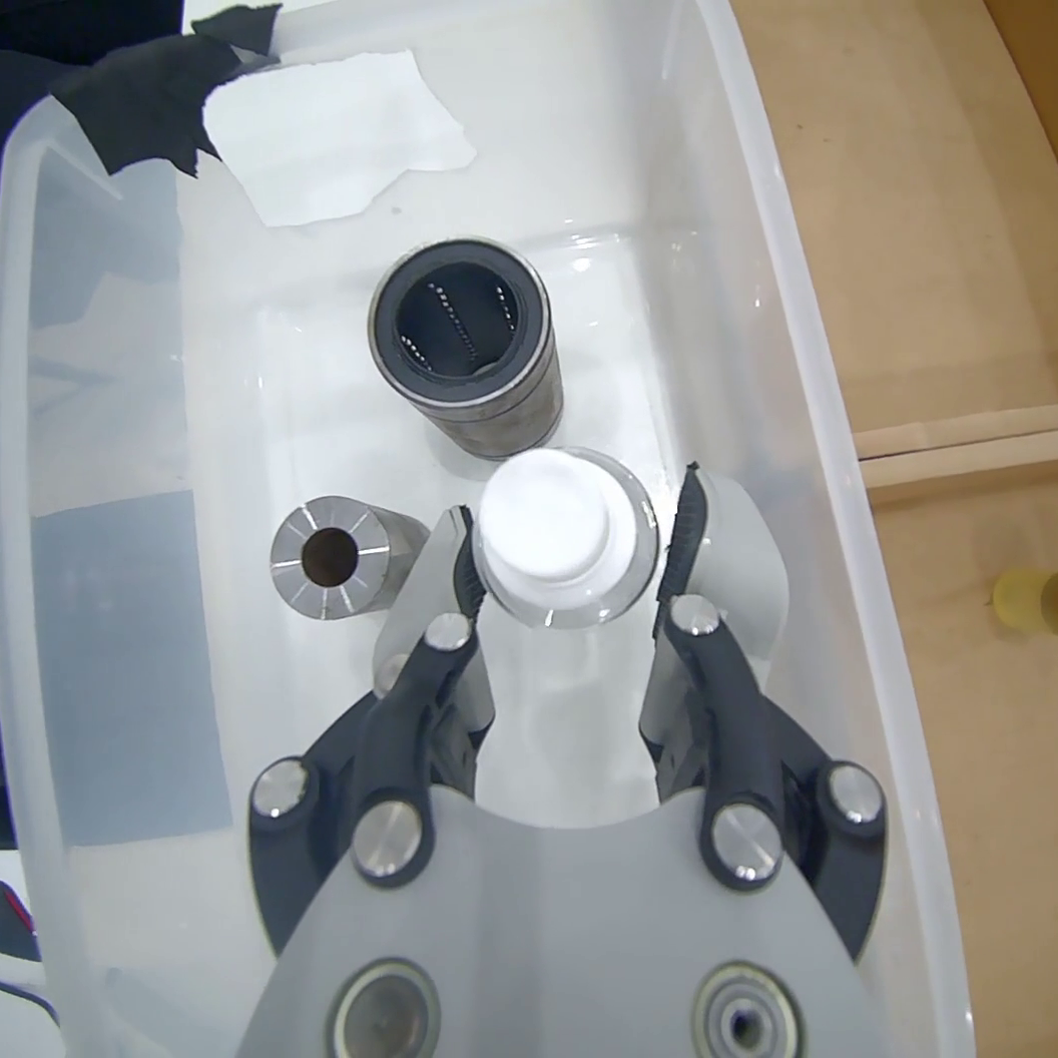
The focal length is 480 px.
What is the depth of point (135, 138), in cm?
12.5
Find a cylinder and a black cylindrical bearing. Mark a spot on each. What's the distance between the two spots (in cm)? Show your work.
Cylinder: pixel (345, 556), depth ~ 15.3 cm
Black cylindrical bearing: pixel (460, 318), depth ~ 16.0 cm
Offset in the image plane ~ 8.7 cm
Depth offset = 16.0 - 15.3 = 0.7 cm
Total distance = sqrt(offset in the image plane**2 + depth offset**2) = sqrt(8.7**2 + 0.7**2) = 8.7 cm
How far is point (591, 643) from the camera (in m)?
0.19
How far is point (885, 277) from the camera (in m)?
0.20
